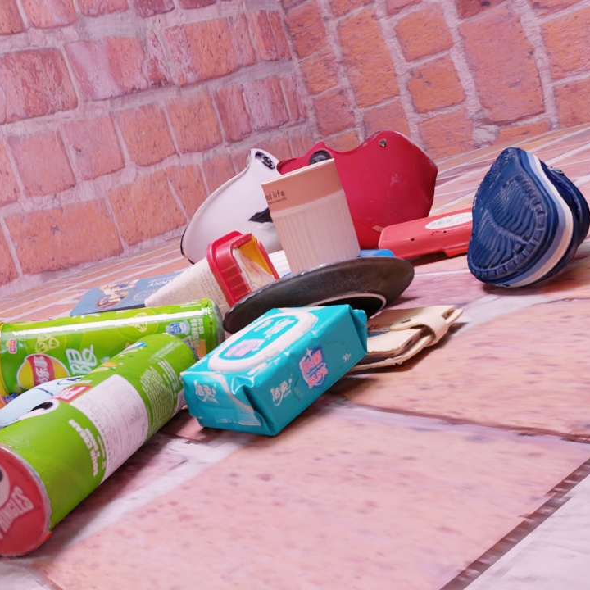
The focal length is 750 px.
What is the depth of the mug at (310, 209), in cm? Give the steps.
Endpoints: (297, 169), (326, 264)
Physical span ≈ 10.8 cm
Span in the image = √((326 - 297)² + (264 - 169)²) = 99 px
Distance = focal length · physical span / span in the image = 750 · 10.8 / 99 = 81.8 cm
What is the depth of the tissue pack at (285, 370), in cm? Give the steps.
Endpoints: (202, 426), (359, 309)
Physical span ≈ 14.6 cm
Span in the image = √((359 - 202)² + (426 - 309)²) = 196 px
Distance = focal length · physical span / span in the image = 750 · 14.6 / 196 = 55.9 cm
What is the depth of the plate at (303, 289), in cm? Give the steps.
Endpoints: (236, 303), (413, 280)
Physical span ≈ 16.0 cm
Span in the image = √((413 - 236)² + (303 - 280)²) = 178 px
Distance = focal length · physical span / span in the image = 750 · 16.0 / 178 = 67.4 cm
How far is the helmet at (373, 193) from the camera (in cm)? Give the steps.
Endpoints: (276, 166), (436, 175)
Physical span ≈ 23.8 cm
Span in the image = √((436 - 276)² + (175 - 166)²) = 160 px
Distance = focal length · physical span / span in the image = 750 · 23.8 / 160 = 111.6 cm
